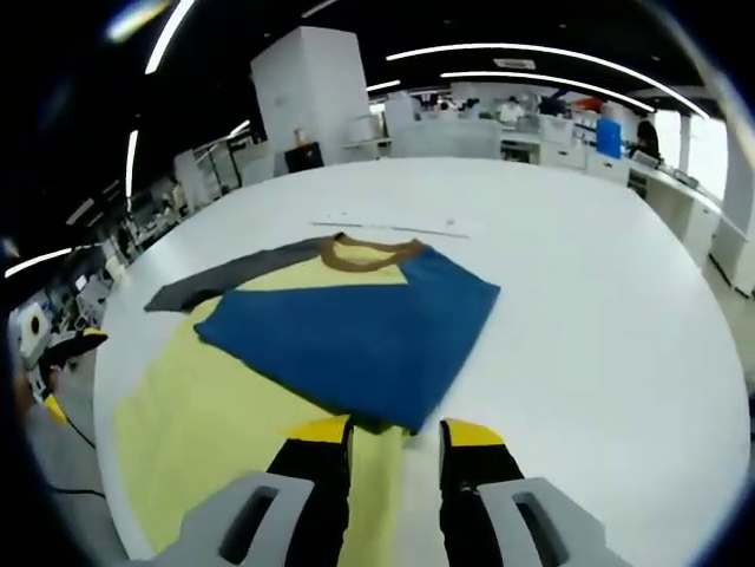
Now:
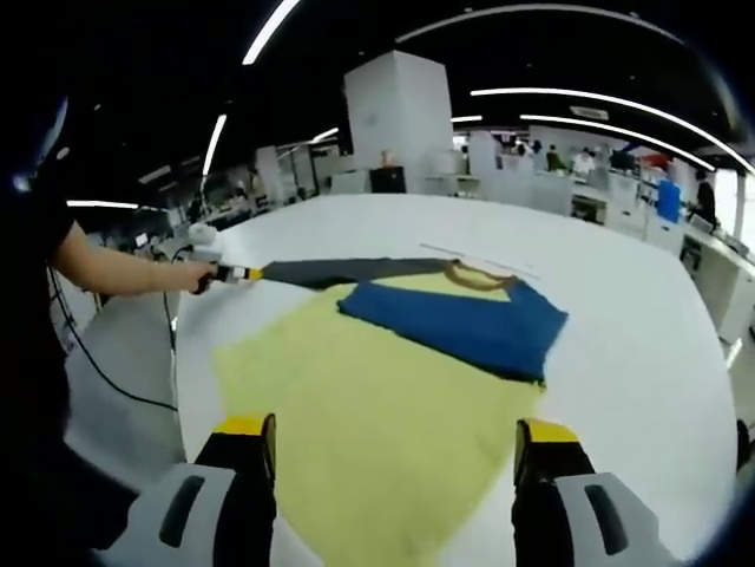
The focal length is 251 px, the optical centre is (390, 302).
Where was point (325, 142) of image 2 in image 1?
[242, 134]
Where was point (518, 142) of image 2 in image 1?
[440, 100]
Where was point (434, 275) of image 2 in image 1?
[309, 263]
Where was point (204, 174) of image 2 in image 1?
[128, 196]
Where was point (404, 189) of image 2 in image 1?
[320, 164]
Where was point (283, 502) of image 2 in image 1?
out of view
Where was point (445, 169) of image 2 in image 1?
[361, 136]
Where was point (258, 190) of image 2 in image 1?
[179, 200]
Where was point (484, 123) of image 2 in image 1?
[402, 87]
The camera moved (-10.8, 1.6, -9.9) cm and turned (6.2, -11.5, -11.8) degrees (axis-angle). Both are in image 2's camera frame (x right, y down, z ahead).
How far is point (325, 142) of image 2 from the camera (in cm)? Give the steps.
Same point in image 1: (242, 134)
Lens distortion: too large to triangulate
Depth ≈ 436.7 cm
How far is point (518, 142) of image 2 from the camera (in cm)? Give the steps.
Same point in image 1: (440, 100)
Lens distortion: too large to triangulate
Depth ≈ 372.4 cm
